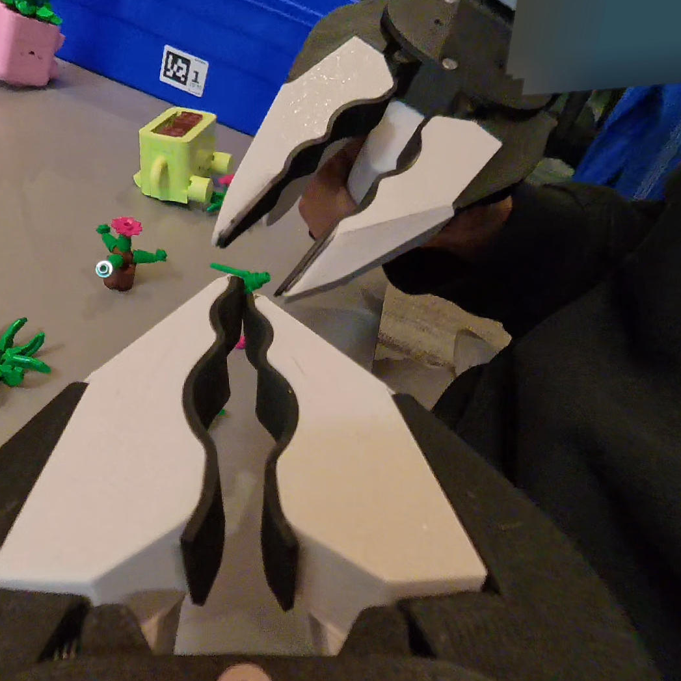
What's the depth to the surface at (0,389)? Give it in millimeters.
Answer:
194 millimeters.
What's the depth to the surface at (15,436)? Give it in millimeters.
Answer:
77 millimeters.
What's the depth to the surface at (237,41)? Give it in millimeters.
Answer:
416 millimeters.
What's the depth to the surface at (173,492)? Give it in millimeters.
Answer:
73 millimeters.
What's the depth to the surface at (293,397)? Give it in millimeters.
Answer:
95 millimeters.
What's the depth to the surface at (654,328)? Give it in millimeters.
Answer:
238 millimeters.
